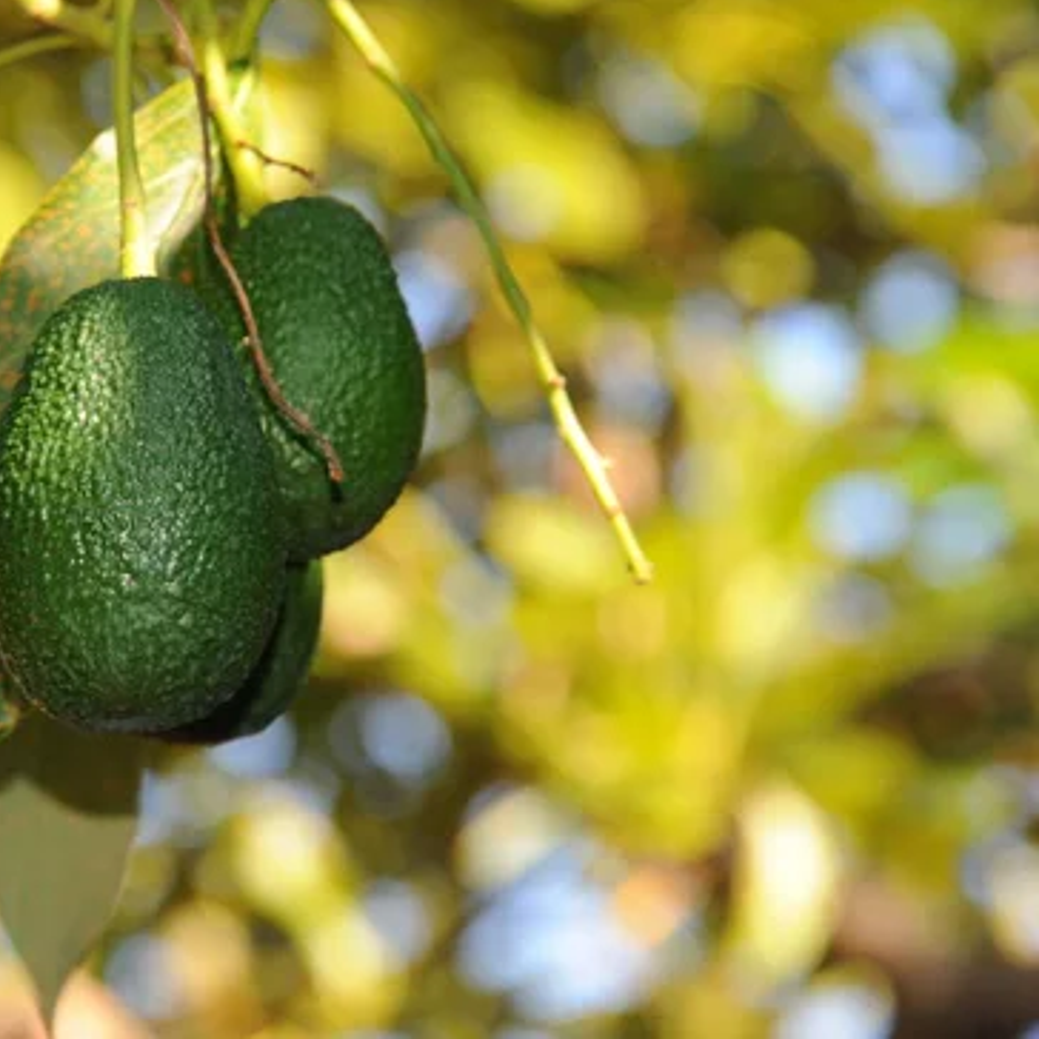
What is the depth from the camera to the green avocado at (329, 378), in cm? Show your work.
Opposite edges: (265, 205), (377, 524)
Real span across the line of sight ≈ 7.4 cm
Apparent span = √((377 − 265)² + (524 − 205)²) = 338 px
Focal length ≈ 5220 px
Distance from the camera = focal length × real span / apparent span = 5220 × 7.4 / 338 = 114.3 cm
